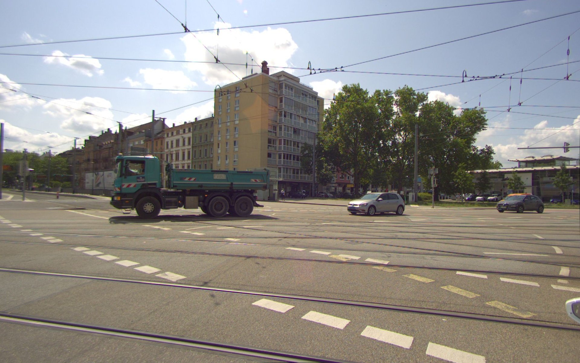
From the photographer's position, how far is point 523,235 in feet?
31.0

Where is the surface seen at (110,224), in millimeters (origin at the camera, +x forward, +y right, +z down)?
(10433, -6388, 1388)

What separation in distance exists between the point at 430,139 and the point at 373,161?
9.66 m

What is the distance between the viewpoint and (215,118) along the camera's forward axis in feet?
216

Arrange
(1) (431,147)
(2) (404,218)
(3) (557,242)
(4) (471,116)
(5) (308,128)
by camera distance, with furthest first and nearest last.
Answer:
(5) (308,128) → (4) (471,116) → (1) (431,147) → (2) (404,218) → (3) (557,242)

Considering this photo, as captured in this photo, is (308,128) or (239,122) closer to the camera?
(239,122)

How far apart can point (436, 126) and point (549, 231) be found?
42.9 m

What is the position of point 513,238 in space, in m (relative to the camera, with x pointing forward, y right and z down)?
(9.13, 6.79, 1.62)

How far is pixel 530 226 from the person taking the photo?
12455mm

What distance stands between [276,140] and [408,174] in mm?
25556

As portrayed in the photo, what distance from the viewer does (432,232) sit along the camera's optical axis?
401 inches

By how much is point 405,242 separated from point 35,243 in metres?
9.31

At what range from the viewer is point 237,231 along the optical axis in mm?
9572

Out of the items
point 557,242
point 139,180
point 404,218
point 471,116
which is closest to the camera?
point 557,242

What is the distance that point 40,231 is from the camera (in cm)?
901

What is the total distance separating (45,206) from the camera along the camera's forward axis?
19.0 m

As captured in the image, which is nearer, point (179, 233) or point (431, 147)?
point (179, 233)

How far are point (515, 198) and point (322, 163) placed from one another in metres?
27.6

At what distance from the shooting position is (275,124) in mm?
59744

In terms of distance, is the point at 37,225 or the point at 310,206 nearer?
the point at 37,225

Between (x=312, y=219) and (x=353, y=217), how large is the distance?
8.61 feet

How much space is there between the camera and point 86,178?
5022 cm

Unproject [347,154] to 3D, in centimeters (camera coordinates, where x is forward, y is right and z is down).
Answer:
(5156, 952, -489)
